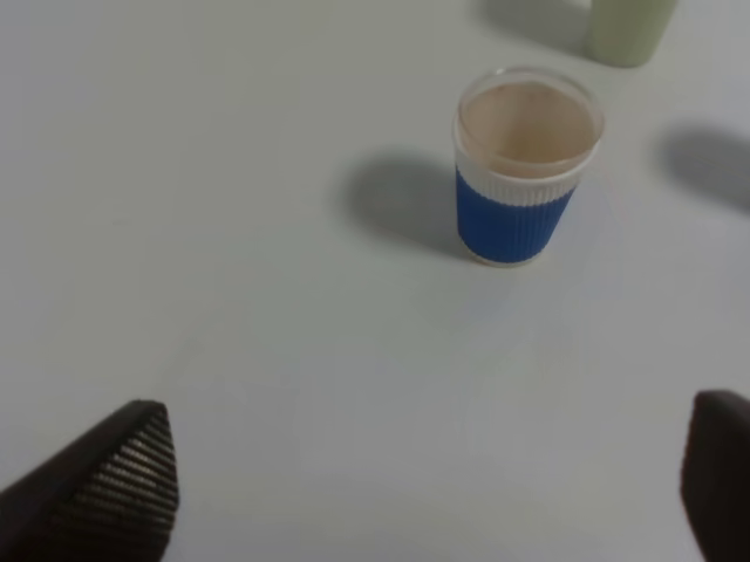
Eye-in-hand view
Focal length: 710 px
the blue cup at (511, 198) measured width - 43 millimetres
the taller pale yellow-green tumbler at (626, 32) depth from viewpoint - 306 millimetres
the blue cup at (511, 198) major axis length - 71 millimetres
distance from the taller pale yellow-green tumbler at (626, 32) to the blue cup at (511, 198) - 129 millimetres
